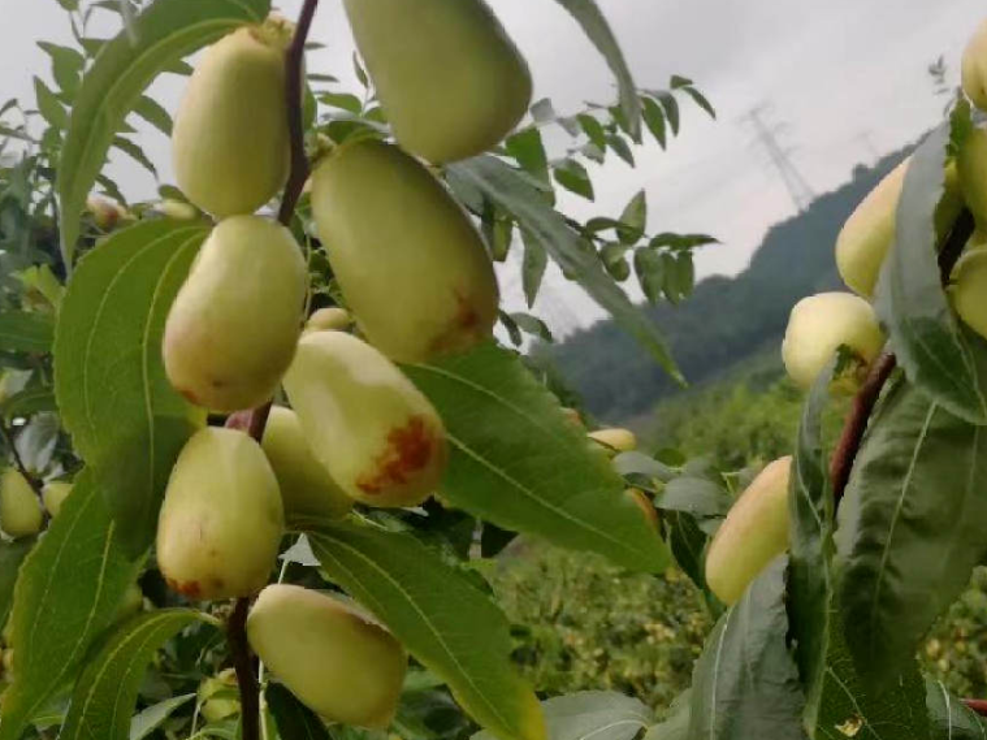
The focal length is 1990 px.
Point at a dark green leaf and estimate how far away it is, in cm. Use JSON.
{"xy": [128, 367], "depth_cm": 42.9}
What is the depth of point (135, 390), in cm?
43.0
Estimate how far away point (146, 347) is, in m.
0.432
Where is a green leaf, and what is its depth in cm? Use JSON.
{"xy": [922, 510], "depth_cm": 38.9}
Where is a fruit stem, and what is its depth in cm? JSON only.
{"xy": [944, 269], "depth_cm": 41.2}
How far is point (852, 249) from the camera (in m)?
0.439
